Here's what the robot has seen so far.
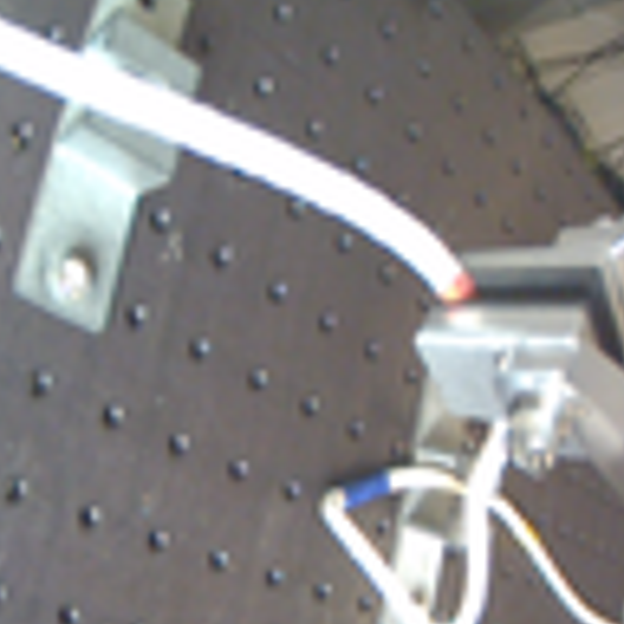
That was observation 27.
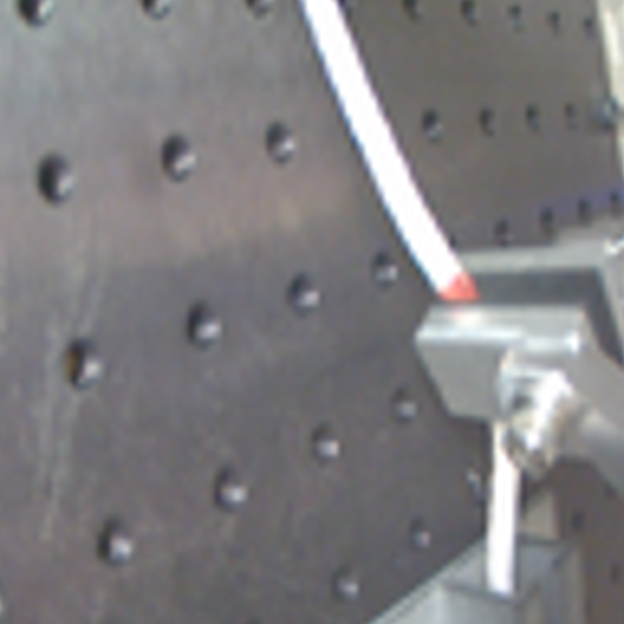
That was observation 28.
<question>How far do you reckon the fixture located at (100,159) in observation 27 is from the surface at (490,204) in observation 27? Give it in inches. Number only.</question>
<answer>8.0</answer>
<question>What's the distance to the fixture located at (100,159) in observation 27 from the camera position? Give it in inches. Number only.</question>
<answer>8.0</answer>
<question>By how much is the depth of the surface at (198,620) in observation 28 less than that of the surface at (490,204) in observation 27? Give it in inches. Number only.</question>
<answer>8.2</answer>
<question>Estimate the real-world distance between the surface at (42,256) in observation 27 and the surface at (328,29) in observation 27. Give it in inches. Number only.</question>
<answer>5.3</answer>
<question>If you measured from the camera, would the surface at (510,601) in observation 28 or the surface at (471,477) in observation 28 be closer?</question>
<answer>surface at (510,601) in observation 28</answer>
